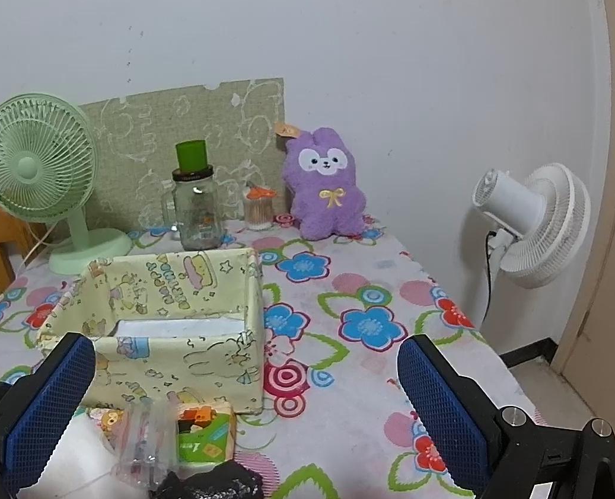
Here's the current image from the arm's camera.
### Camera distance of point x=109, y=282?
38.7 cm

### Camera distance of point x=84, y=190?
48.9 cm

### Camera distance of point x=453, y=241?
90.1 cm

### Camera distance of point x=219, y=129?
67.8 cm

